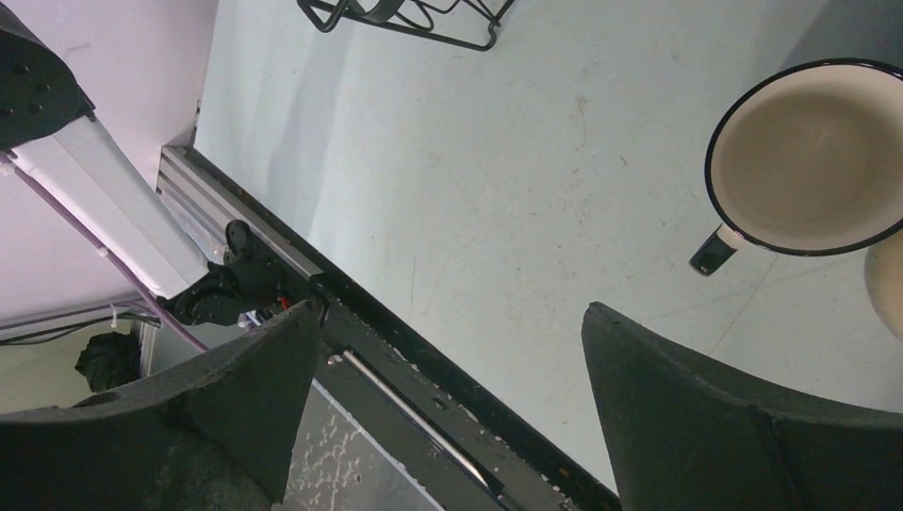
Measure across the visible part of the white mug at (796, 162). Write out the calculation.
Physical size ≈ 8.7 cm
Edges: (796, 66), (796, 254)
Apparent size = 254 − 66 = 188 px
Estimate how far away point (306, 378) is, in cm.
13.2
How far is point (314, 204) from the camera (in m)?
0.538
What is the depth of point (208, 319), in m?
0.484
